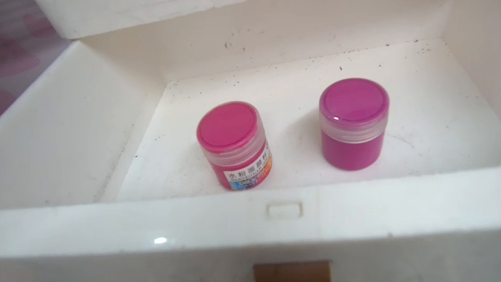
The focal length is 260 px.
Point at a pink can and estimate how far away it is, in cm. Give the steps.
Location: (355, 99)
Edge pixels: (320, 124), (386, 124)
Apparent span = 386 - 320 = 66 px
True span: about 3.2 cm
Distance from the camera = focal length * true span / apparent span = 260 * 3.2 / 66 = 12.6 cm
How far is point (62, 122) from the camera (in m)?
0.131
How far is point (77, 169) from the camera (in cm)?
13.6
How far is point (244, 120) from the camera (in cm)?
12.9
